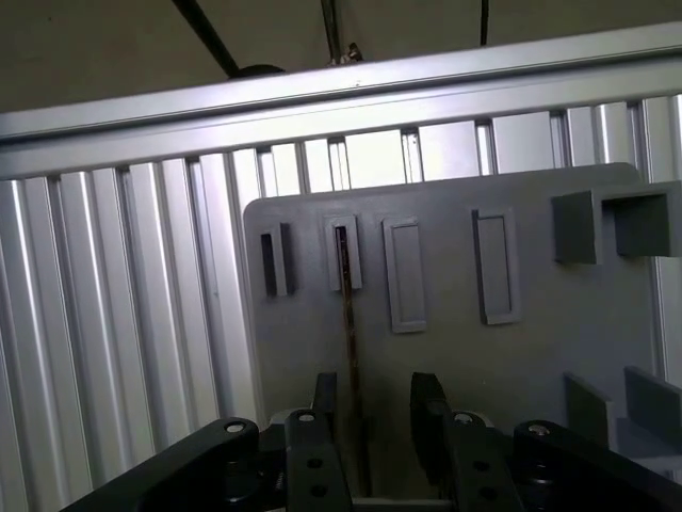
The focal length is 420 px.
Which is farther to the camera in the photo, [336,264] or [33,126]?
[33,126]

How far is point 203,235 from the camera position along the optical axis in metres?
0.233

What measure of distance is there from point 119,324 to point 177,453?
0.549ft

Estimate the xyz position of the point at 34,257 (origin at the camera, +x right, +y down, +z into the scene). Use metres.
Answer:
(-0.174, -0.002, 0.235)

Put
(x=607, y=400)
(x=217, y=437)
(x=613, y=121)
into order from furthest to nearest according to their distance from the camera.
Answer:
(x=613, y=121) → (x=607, y=400) → (x=217, y=437)

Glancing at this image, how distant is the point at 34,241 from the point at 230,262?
0.370 ft

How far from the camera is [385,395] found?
0.224m

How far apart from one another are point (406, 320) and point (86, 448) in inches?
7.75

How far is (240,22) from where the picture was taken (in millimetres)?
1012

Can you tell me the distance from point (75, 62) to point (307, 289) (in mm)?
1141

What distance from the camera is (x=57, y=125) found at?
229 mm

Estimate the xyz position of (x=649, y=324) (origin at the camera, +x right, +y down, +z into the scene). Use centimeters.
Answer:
(16.2, 3.4, 21.9)

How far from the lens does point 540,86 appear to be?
0.221 meters

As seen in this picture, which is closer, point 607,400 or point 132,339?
point 607,400

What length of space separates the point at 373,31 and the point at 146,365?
99.0cm

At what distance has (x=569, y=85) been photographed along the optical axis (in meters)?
0.220

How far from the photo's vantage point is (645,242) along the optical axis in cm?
19.7

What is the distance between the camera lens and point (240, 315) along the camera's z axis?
0.232 metres

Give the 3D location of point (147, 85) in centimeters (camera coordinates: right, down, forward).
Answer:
(-47.3, -42.5, 101.7)

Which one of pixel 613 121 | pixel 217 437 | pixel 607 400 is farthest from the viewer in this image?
pixel 613 121

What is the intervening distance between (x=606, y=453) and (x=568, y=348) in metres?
0.137

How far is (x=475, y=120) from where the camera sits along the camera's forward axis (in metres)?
0.224

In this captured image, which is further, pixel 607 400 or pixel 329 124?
pixel 329 124
